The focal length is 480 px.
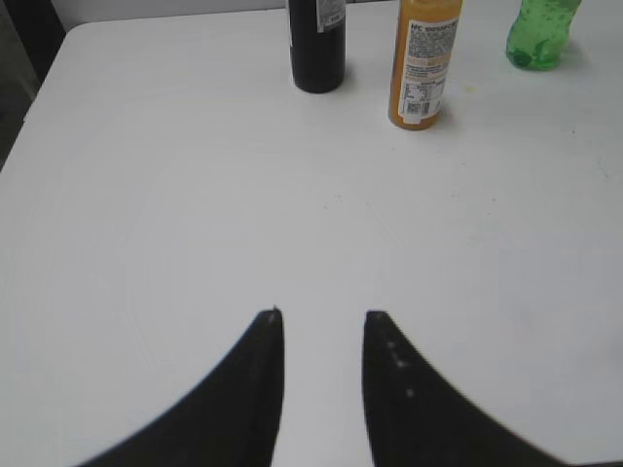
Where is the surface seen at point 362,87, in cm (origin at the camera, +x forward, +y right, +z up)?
(53.2, 5.6, 14.4)

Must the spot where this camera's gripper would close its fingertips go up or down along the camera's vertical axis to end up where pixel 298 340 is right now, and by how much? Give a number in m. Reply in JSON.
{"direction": "down", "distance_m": 0.058}

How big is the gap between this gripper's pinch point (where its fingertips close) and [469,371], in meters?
0.247

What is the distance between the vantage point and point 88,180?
46.1 cm

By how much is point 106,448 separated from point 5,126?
5.909 feet

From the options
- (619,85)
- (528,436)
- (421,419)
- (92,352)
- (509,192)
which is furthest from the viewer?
(619,85)

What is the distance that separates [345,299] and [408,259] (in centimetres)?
6.3

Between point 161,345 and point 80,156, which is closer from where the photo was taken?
point 161,345

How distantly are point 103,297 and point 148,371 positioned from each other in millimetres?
77

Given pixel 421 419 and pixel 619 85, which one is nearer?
pixel 421 419

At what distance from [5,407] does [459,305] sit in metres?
0.329

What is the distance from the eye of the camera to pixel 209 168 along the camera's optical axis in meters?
0.464

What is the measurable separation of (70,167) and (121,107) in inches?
3.74

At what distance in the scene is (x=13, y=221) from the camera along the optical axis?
1.422 feet

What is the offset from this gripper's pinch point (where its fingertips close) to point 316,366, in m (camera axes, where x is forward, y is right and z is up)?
(0.217, 0.001, -0.073)

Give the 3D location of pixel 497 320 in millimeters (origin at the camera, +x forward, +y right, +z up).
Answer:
(353, 136, -76)

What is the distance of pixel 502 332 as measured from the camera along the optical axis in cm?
34.8

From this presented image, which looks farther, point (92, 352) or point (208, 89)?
point (208, 89)

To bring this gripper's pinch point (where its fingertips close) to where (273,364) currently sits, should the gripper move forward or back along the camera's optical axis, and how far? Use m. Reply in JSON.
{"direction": "back", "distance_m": 0.024}

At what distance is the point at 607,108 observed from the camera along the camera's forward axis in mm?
492

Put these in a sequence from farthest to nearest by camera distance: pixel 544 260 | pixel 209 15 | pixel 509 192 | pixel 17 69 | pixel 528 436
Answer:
pixel 17 69 > pixel 209 15 > pixel 509 192 > pixel 544 260 > pixel 528 436

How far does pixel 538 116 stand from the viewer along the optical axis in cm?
49.0

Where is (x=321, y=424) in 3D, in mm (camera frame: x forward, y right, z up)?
(314, 7, -135)

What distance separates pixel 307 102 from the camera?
520mm

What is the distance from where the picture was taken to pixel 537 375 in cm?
32.8

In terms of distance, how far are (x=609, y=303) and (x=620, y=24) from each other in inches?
15.95

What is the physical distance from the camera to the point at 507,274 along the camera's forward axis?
1.234 feet
